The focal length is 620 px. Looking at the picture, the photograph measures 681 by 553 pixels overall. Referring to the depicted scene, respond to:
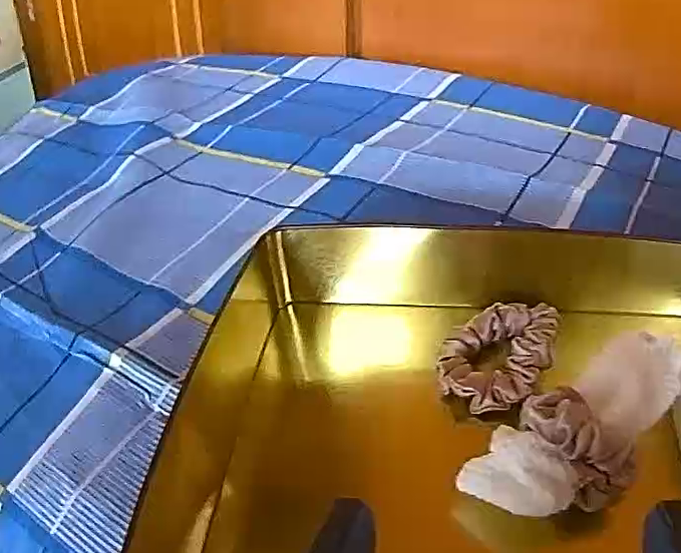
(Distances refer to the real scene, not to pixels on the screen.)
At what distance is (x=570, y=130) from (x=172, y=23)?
1105mm

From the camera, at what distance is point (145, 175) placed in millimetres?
489

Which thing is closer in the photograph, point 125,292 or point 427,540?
point 427,540

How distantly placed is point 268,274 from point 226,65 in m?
0.452

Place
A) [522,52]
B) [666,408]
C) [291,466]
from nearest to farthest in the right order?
[666,408] < [291,466] < [522,52]

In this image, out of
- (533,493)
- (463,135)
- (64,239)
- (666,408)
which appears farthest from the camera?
(463,135)

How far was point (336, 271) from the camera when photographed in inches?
13.07

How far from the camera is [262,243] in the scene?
1.031 feet

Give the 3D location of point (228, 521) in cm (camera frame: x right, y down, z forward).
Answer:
(-5.2, 10.0, 24.5)

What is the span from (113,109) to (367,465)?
1.700 feet

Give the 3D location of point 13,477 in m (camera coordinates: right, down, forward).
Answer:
(-0.173, 0.092, 0.272)

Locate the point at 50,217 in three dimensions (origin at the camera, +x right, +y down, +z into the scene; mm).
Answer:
(-238, -52, 462)

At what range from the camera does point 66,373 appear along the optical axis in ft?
1.057

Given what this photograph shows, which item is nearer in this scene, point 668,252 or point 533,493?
point 533,493

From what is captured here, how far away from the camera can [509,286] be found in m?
0.317

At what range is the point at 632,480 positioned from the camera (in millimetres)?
216

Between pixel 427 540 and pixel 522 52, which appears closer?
pixel 427 540

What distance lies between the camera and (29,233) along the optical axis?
445 mm

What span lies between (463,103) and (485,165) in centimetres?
12.0

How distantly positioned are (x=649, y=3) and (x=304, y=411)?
0.454 meters

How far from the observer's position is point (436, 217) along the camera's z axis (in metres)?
0.398

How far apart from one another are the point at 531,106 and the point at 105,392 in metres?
0.422

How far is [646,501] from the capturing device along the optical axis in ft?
0.733
